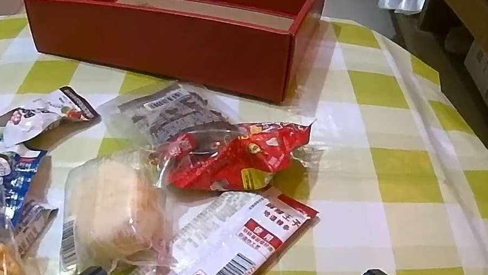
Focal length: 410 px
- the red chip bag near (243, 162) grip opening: 3.7 centimetres
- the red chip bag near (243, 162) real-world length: 8.6 centimetres
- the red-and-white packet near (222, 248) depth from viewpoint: 25.6 centimetres
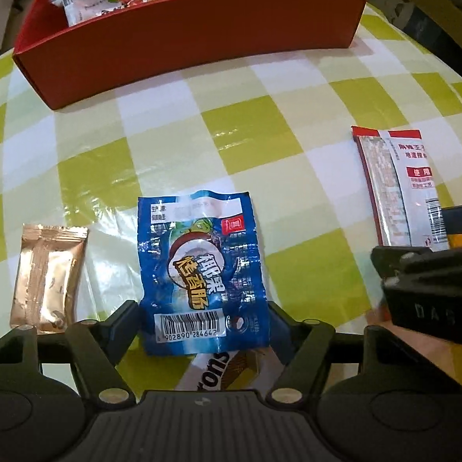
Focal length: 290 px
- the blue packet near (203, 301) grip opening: 6.3 centimetres
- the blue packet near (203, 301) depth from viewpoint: 14.5 centimetres
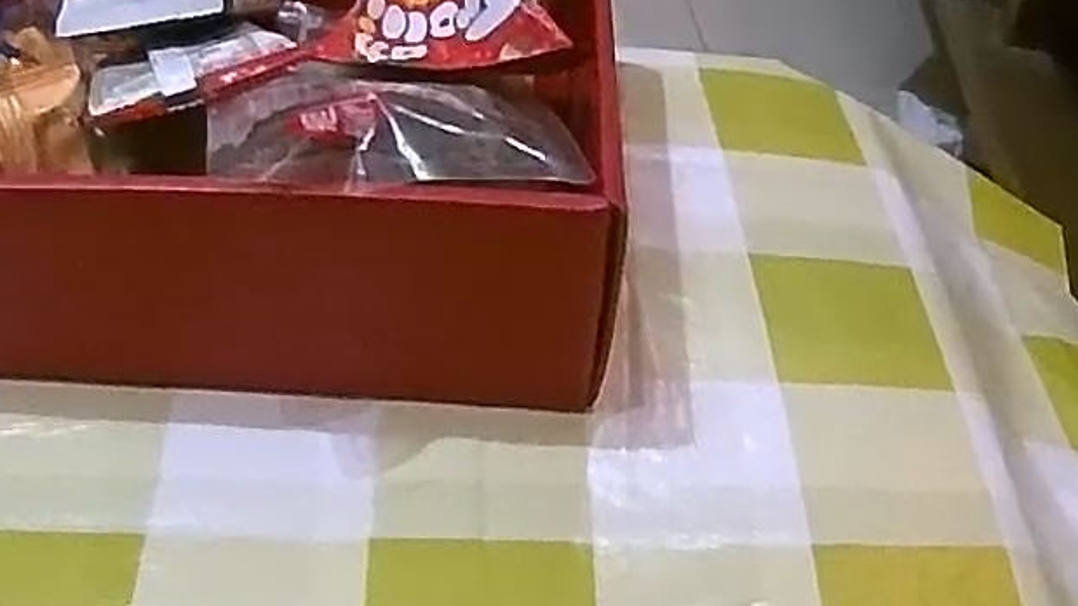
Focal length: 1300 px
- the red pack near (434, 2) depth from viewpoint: 37.4 centimetres
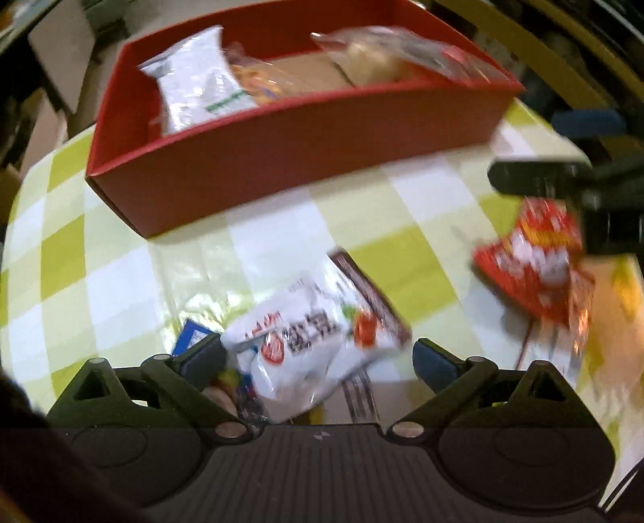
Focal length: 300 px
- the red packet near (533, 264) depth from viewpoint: 15.2 centimetres
